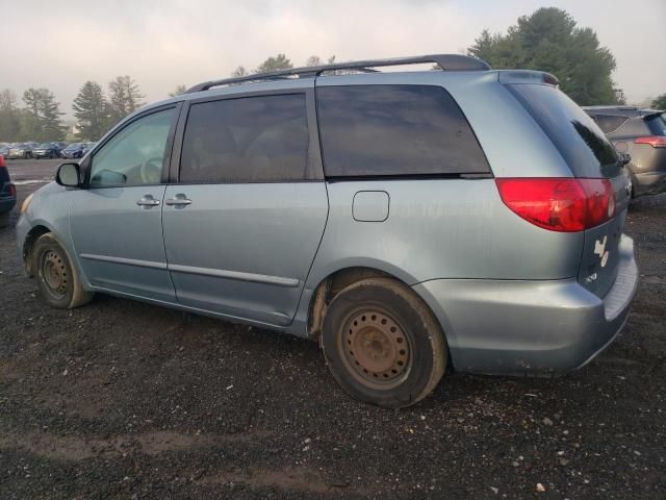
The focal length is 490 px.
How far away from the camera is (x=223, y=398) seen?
286 cm

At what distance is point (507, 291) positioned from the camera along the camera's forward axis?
2.24 metres

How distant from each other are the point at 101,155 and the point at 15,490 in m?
2.53

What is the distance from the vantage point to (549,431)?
95.9 inches

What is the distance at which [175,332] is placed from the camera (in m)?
3.78

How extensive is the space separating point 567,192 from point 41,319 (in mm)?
4115

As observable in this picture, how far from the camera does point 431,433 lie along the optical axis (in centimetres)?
246

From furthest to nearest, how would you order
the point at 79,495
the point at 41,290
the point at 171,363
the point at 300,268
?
the point at 41,290
the point at 171,363
the point at 300,268
the point at 79,495

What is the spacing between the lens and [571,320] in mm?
2160

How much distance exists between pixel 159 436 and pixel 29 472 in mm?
577

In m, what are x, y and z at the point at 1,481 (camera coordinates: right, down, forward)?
(-1.50, 1.05, 2.21)

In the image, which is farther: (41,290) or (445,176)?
(41,290)

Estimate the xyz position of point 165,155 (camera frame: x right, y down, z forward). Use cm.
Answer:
(-115, -65, 338)

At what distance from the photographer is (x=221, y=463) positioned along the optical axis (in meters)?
2.31

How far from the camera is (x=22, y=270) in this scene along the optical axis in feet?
18.6

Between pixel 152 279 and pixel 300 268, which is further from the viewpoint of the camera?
pixel 152 279

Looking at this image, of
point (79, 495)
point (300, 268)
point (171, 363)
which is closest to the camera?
point (79, 495)

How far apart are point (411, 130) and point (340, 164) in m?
0.42

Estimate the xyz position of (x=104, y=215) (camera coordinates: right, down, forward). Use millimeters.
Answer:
(-1720, -262, 3686)

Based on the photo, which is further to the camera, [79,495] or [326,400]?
[326,400]

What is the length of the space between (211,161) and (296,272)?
97 cm

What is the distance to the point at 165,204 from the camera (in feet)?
10.8

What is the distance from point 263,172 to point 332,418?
4.79 feet
